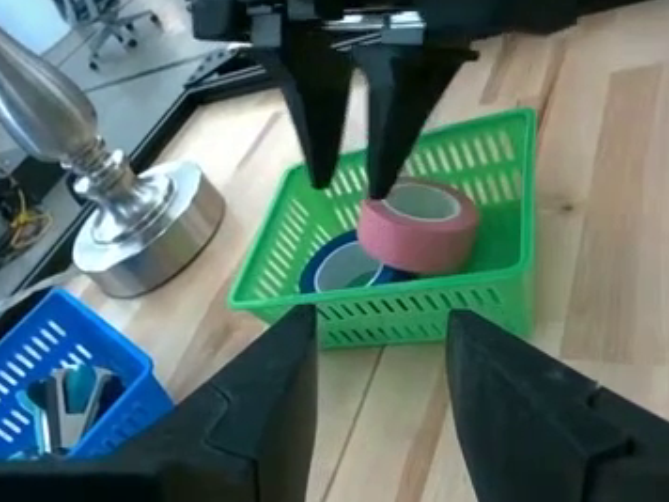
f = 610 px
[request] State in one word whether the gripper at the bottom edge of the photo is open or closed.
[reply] Open
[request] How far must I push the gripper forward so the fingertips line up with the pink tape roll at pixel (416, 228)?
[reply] The pink tape roll at pixel (416, 228) is 17.1 cm ahead.
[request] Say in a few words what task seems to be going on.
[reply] Sorting tape rolls with grippers
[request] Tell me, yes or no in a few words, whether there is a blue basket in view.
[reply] Yes, at the lower left
